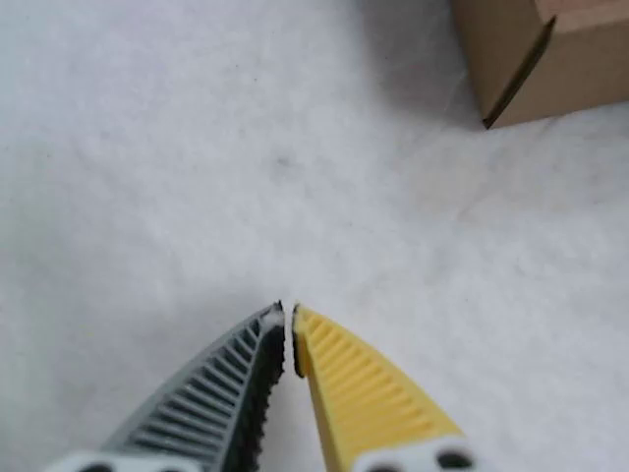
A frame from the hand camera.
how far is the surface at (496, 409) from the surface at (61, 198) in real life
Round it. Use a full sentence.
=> A string stretched from the surface at (61, 198) to the surface at (496, 409) would measure 7 in.
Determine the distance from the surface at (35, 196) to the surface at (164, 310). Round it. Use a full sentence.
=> The direct distance between the surface at (35, 196) and the surface at (164, 310) works out to 3 in.
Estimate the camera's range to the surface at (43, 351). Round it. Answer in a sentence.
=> The distance from the camera to the surface at (43, 351) comes out to 7 in.
